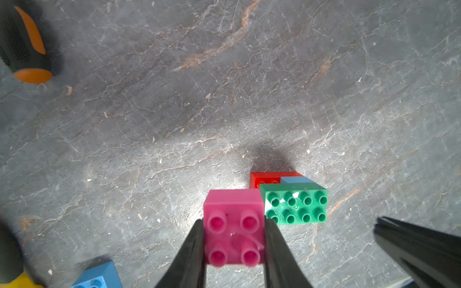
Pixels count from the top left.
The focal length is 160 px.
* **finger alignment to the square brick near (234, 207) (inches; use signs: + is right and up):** 0.0, 0.9
